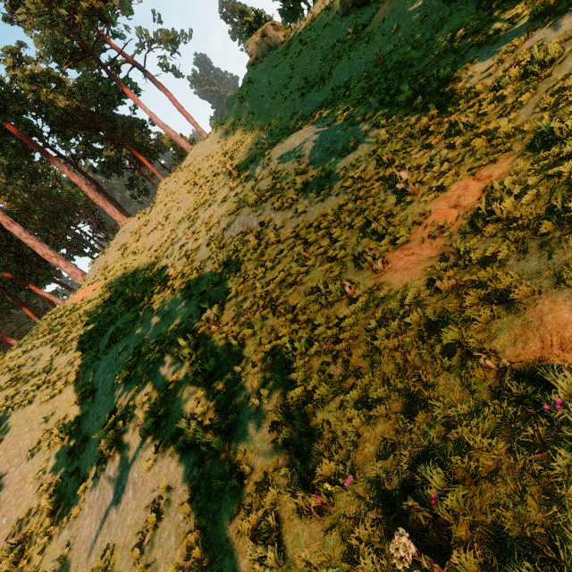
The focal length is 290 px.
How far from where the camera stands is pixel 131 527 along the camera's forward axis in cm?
568

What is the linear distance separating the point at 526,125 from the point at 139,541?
36.6 feet

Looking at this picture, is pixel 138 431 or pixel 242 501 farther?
pixel 138 431

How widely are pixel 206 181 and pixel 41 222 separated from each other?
41885 millimetres

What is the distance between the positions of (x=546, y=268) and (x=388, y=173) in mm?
6177

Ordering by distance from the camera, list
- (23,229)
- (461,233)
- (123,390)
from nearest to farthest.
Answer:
(461,233)
(123,390)
(23,229)

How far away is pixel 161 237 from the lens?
63.9 ft

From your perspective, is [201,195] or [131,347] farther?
[201,195]

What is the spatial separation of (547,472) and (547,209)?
365 cm

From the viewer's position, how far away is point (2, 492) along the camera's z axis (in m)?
9.31

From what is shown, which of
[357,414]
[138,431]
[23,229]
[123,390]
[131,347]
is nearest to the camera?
[357,414]

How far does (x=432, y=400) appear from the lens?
367 centimetres

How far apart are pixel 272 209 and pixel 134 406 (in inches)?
320

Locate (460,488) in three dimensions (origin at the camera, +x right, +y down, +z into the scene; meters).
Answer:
(1.69, 1.96, 2.77)

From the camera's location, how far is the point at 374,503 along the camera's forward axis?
3367 mm

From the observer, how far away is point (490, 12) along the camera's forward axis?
10789mm

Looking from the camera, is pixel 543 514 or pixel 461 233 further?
pixel 461 233

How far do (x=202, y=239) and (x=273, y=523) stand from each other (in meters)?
12.3

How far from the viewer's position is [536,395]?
276cm

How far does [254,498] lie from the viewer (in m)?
4.32

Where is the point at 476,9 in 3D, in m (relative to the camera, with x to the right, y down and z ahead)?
(7.64, -11.07, 11.45)

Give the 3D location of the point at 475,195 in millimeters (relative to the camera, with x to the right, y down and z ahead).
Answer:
(3888, -1866, 5883)

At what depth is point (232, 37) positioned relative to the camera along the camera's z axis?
6341 cm
